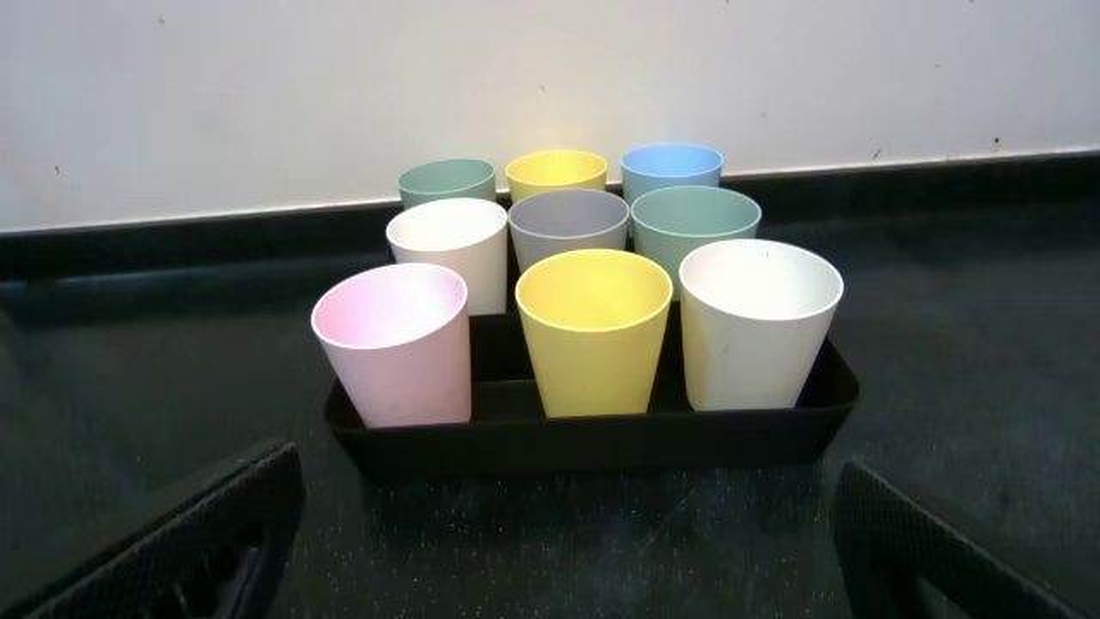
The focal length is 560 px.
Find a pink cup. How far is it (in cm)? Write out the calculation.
Pixel: (391, 324)
Opposite edges: (387, 268), (396, 426)
Size in the image = √((396 − 387)² + (426 − 268)²) = 158 px
Real size ≈ 9.1 cm
Distance = focal length × real size / size in the image = 560 × 9.1 / 158 = 32.3 cm
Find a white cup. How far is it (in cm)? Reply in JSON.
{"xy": [762, 286], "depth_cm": 31.8}
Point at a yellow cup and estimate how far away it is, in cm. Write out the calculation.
Pixel: (593, 293)
Opposite edges: (591, 249), (601, 412)
Size in the image = √((601 − 591)² + (412 − 249)²) = 163 px
Real size ≈ 9.1 cm
Distance = focal length × real size / size in the image = 560 × 9.1 / 163 = 31.3 cm
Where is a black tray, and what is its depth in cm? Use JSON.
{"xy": [509, 441], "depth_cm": 28.4}
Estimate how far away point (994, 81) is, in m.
0.479
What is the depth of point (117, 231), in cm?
54.4
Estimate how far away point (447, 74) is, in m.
0.488
